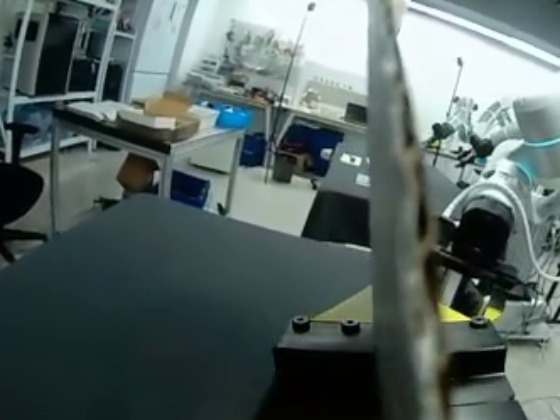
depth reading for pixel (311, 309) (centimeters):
54.6
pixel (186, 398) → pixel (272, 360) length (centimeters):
12.9
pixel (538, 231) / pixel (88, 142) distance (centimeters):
386.1
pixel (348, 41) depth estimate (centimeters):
430.1
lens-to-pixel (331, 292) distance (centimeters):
60.2
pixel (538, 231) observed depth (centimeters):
158.2
